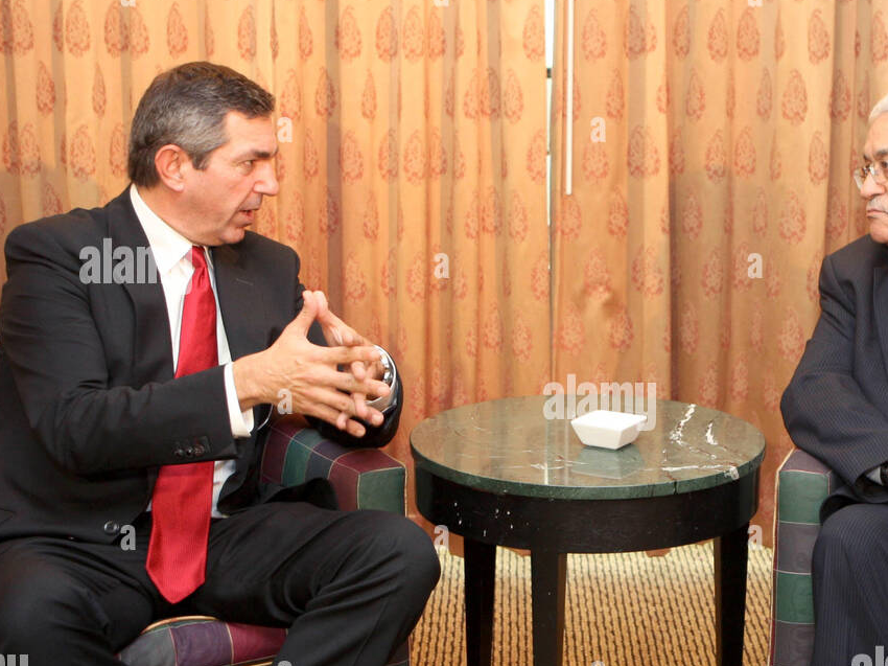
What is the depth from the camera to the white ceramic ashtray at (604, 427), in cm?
227.1
